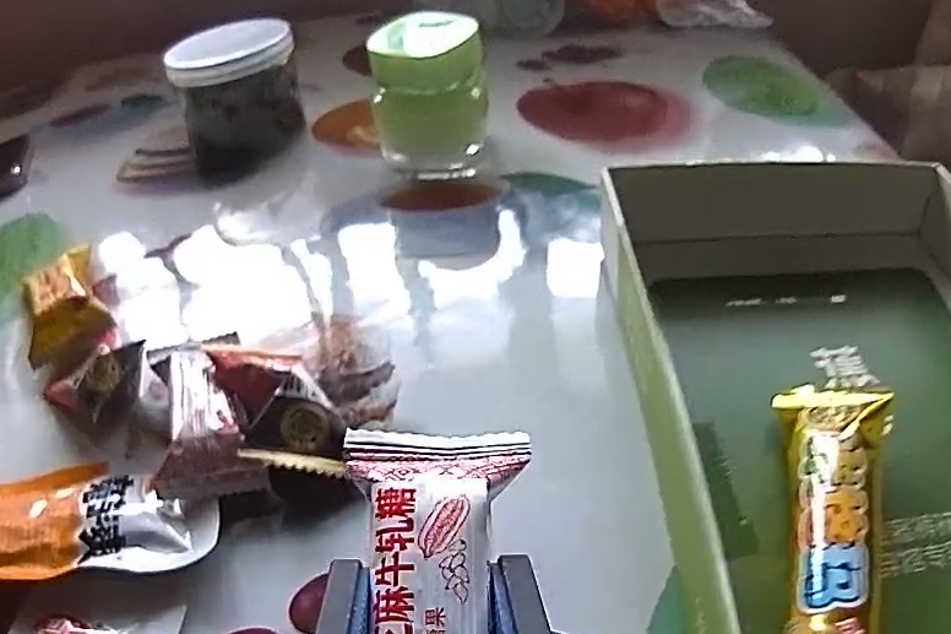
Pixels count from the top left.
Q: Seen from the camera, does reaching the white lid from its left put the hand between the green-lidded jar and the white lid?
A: no
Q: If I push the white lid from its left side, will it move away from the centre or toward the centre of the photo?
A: toward the centre
